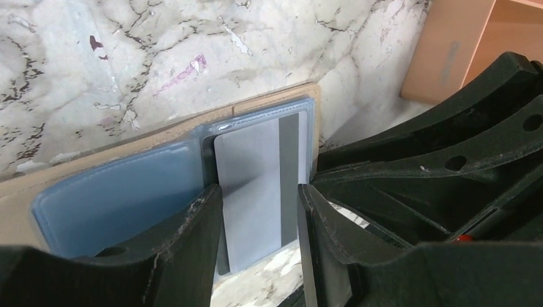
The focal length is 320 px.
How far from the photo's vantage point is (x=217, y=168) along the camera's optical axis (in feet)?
0.48

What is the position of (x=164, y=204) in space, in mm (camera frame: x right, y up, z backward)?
(-45, -21, -135)

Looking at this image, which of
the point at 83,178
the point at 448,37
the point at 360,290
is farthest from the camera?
the point at 448,37

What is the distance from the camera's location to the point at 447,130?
0.17 metres

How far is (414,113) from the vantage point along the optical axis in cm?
28.5

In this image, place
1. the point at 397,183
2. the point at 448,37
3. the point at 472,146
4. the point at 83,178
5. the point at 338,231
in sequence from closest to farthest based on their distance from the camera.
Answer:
the point at 338,231, the point at 83,178, the point at 472,146, the point at 397,183, the point at 448,37

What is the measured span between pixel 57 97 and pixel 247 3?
0.268 feet

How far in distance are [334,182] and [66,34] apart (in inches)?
5.56

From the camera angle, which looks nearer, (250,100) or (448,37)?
(250,100)

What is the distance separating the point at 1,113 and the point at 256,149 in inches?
3.79

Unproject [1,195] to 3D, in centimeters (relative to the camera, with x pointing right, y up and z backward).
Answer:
(-8.7, -1.3, -10.2)

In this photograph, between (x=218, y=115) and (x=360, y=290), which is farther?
(x=218, y=115)

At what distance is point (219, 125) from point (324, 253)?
0.08 meters

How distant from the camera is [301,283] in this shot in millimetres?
257

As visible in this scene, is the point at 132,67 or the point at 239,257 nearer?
the point at 132,67

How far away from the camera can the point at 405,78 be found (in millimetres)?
251

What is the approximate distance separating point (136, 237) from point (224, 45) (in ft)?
0.28

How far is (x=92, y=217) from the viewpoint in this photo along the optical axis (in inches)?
4.70

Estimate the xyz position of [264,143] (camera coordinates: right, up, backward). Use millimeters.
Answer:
(-3, 5, -158)

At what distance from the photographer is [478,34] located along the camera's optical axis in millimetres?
213

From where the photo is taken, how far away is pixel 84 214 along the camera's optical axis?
0.12 meters

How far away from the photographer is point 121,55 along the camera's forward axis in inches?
4.36

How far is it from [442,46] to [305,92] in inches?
5.03
